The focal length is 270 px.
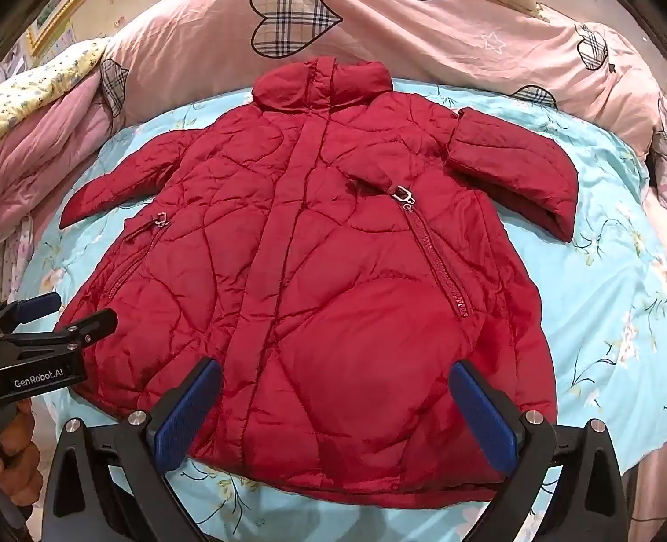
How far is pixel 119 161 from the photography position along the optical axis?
1.584 feet

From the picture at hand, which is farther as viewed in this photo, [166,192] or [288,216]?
[166,192]

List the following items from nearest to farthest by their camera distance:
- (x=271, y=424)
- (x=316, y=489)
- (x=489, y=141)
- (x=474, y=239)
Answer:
(x=316, y=489) → (x=271, y=424) → (x=474, y=239) → (x=489, y=141)

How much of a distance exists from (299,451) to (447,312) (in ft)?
0.461

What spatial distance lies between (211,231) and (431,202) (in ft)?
0.783

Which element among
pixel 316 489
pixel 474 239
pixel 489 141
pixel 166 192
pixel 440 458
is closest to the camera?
pixel 440 458

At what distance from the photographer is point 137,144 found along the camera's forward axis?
49.7cm

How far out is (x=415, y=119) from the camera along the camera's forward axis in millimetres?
366

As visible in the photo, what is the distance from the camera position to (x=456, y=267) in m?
0.211

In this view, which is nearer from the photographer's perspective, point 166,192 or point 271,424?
point 271,424

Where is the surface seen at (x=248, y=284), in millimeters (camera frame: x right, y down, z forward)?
(-78, 12, 242)

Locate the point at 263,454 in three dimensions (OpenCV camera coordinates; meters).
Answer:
(-0.049, 0.126, 0.152)

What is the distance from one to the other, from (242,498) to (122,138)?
856 millimetres

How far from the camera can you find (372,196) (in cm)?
28.6

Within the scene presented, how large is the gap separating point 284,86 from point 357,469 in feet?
1.778

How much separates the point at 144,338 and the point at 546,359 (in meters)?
0.313

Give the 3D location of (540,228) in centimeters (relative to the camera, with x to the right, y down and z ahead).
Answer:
(24.5, -5.2, 25.0)

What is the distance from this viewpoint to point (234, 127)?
38.8cm

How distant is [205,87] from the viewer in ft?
1.584

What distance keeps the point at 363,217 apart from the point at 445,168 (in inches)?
5.16

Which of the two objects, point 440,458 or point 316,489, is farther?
point 316,489

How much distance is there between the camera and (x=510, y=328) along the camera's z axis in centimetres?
14.5

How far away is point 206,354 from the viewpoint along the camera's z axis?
0.206m
